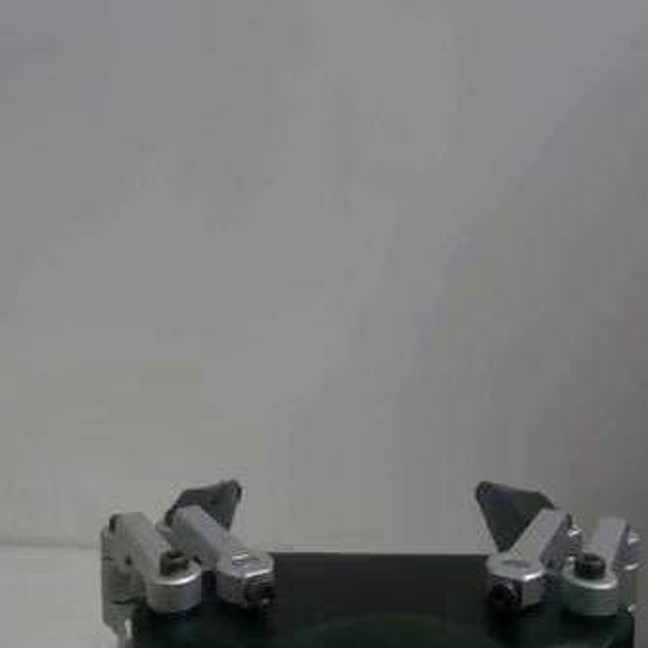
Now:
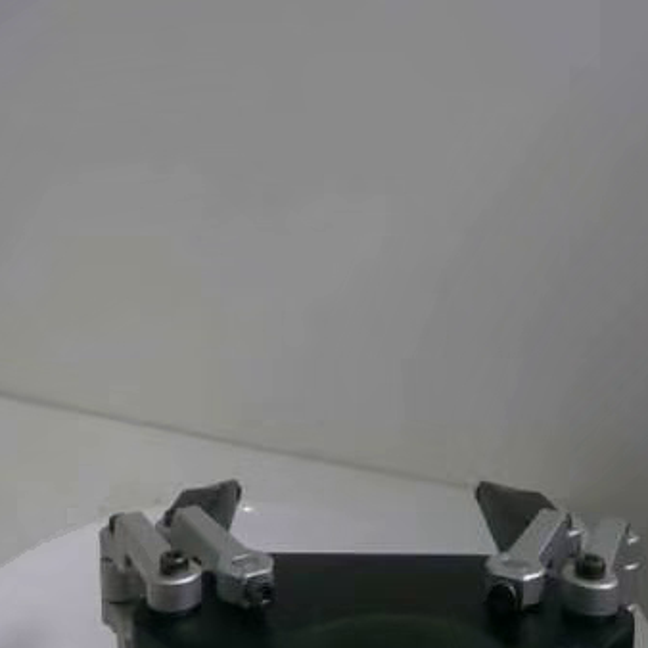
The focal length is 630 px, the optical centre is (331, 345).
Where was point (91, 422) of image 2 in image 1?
[78, 556]
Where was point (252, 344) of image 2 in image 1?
[217, 456]
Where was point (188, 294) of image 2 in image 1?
[151, 420]
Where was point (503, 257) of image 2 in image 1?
[431, 341]
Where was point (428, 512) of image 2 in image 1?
hidden
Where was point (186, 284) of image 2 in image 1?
[148, 412]
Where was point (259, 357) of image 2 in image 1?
[227, 467]
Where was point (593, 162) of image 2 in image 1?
[493, 244]
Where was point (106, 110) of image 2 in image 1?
[51, 268]
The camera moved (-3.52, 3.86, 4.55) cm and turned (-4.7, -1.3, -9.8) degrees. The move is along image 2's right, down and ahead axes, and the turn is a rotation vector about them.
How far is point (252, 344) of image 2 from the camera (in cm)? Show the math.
In image 1: (217, 456)
Lens distortion: small
With the camera's turn undone = (217, 456) rotated by (4.7, 1.3, 9.8) degrees = (220, 384)
Disparity in y = 384 - 344 = 40 px
Pixels from centre = 384 - 345 = 39 px
Depth = (focal length · move down - pixels from centre · move ahead) / disparity = (630 · 3.86 - 39 · 4.55) / 40 = (2431.8 - 177.45) / 40 = 2254.35 / 40 = 56.4 cm
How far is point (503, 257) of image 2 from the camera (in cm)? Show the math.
In image 1: (431, 341)
Lens distortion: small
With the camera's turn undone = (431, 341) rotated by (4.7, 1.3, 9.8) degrees = (450, 308)
Disparity in x = 450 - 503 = -53 px
Pixels from centre = 450 - 331 = 119 px
Depth = (focal length · move right - pixels from centre · move ahead) / disparity = (630 · (-3.52) - 119 · 4.55) / (-53) = (-2217.6 - 541.45) / (-53) = -2759.05 / (-53) = 52.1 cm
